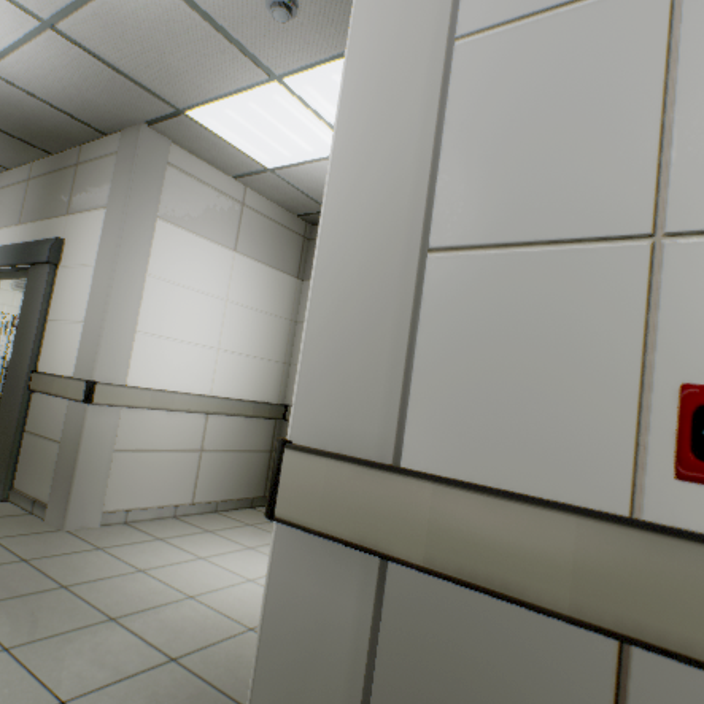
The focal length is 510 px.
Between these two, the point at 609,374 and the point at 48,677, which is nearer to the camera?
the point at 609,374

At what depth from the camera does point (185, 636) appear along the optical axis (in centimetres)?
252

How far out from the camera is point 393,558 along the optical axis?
99 centimetres

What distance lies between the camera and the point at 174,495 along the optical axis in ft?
15.2

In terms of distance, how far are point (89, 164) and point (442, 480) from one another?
15.9ft

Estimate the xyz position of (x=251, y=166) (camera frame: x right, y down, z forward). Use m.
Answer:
(-0.93, -1.72, 4.65)

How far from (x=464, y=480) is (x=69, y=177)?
512 centimetres

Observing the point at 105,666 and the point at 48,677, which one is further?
the point at 105,666

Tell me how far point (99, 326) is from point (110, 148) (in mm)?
1649

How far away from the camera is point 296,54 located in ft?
10.0

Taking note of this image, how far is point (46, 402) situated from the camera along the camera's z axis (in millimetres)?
4283

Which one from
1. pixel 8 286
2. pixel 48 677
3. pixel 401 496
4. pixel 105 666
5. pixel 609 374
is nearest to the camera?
pixel 609 374

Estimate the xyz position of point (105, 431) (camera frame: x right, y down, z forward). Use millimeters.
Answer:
(-1981, 636, 4018)

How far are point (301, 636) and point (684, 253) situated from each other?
1045mm

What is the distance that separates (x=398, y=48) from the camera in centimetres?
122

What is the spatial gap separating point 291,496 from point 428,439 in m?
0.34

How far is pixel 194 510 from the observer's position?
190 inches

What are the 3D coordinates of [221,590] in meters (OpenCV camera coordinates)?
(-0.82, 1.48, 3.16)

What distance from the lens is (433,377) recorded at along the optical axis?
106 cm

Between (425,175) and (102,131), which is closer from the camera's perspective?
(425,175)

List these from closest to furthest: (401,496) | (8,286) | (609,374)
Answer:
(609,374) → (401,496) → (8,286)

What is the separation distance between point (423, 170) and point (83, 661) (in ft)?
7.92

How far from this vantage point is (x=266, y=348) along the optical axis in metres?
5.53
